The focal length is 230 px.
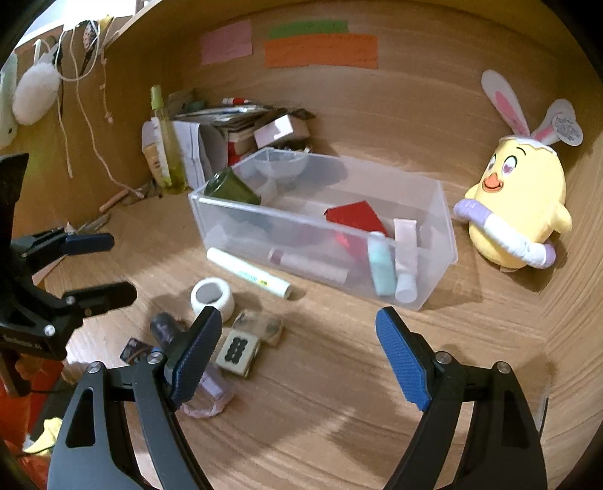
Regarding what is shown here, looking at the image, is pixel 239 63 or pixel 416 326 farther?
pixel 239 63

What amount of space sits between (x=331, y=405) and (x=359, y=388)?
0.03 metres

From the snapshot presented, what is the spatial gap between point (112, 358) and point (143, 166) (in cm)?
45.0

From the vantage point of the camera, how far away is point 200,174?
35.5 cm

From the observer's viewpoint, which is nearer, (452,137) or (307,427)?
(307,427)

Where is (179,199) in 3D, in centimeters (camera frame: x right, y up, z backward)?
(-21.6, 9.3, -38.2)

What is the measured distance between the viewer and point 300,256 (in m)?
0.22

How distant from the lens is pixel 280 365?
166 millimetres

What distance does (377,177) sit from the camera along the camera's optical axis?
0.28 m

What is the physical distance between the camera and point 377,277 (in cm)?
19.1

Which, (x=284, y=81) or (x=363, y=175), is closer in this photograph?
(x=363, y=175)

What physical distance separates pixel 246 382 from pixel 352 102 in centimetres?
40.5

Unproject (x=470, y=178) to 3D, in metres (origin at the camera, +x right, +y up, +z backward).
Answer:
(0.286, 0.119, -0.292)

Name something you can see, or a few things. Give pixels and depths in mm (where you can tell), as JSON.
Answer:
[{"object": "clear plastic bin", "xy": [433, 241]}, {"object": "red box", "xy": [356, 217], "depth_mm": 269}, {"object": "dark cylinder", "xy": [164, 326], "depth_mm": 155}, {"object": "tall green bottle", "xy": [168, 151], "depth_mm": 347}, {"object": "long white tube", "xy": [249, 271], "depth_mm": 226}, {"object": "white tape roll", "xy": [210, 296], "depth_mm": 201}]

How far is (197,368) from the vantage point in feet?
0.26

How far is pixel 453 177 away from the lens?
0.31m

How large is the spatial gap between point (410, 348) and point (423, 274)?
10.8cm

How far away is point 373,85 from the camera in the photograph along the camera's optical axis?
28.6 centimetres
